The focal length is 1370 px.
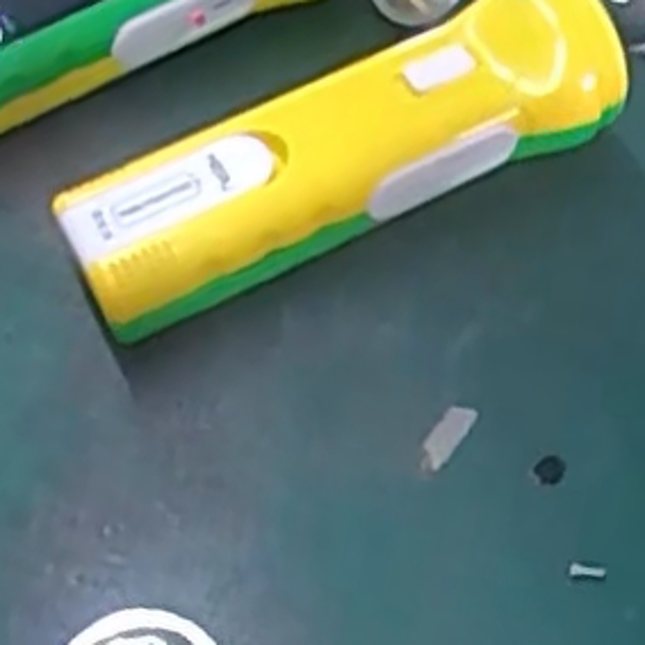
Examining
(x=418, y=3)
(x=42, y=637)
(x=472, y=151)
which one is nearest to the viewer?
(x=42, y=637)

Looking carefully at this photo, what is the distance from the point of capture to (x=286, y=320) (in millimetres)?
390

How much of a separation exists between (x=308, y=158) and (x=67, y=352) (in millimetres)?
85

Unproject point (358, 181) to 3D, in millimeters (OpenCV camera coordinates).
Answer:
(10, -38, 371)

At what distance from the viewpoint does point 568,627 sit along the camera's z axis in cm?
34.3

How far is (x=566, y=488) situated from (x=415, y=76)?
0.398 ft

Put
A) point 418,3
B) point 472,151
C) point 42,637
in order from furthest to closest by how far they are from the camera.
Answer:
point 418,3 > point 472,151 > point 42,637

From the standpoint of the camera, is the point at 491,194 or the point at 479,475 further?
the point at 491,194

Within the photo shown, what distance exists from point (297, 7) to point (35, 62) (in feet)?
0.284

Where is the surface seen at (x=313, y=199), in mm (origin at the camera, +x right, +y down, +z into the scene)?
(-2, -33, 370)

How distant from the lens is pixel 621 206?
16.18 inches

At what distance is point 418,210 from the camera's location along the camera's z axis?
0.398 metres

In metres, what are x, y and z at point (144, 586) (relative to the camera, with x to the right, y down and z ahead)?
(-0.044, 0.067, 0.353)

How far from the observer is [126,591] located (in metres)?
0.352

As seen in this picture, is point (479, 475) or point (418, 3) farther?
point (418, 3)

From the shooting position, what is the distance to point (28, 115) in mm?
414

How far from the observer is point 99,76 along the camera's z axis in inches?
16.34

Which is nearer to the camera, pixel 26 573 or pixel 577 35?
pixel 26 573

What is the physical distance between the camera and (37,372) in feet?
1.246

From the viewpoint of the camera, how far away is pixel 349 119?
378 mm

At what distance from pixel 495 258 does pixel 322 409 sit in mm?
69
